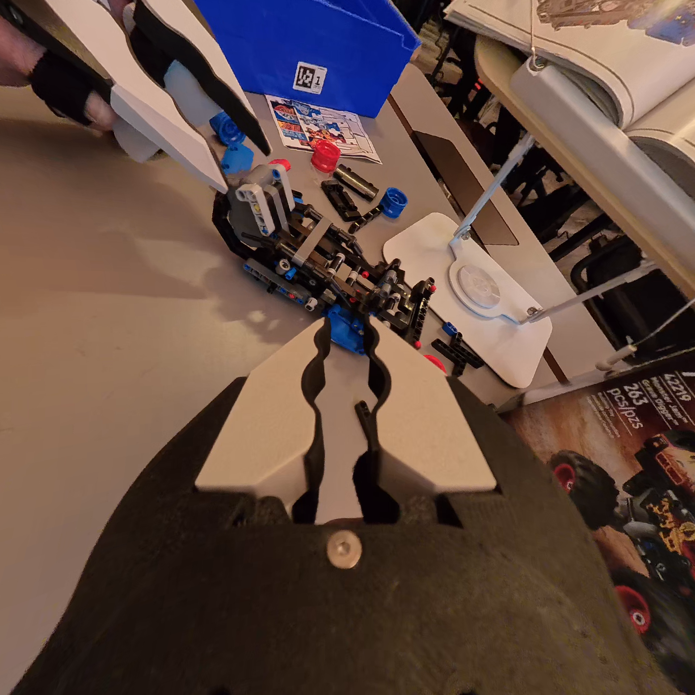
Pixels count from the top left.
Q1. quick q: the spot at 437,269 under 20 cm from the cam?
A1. no

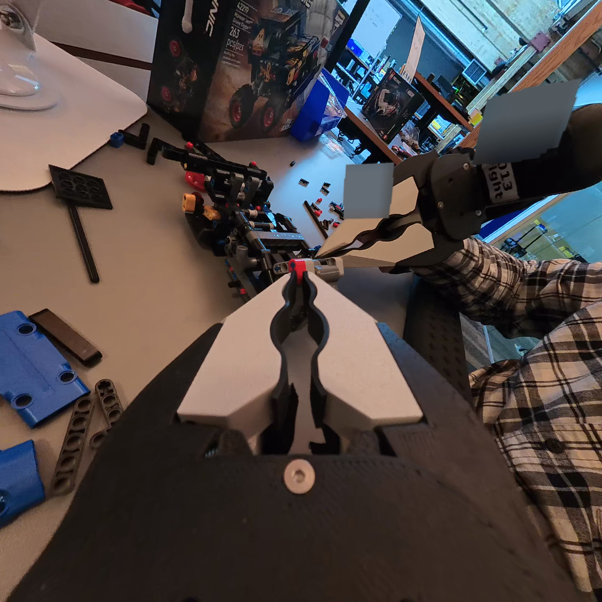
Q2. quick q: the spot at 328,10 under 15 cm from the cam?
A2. no

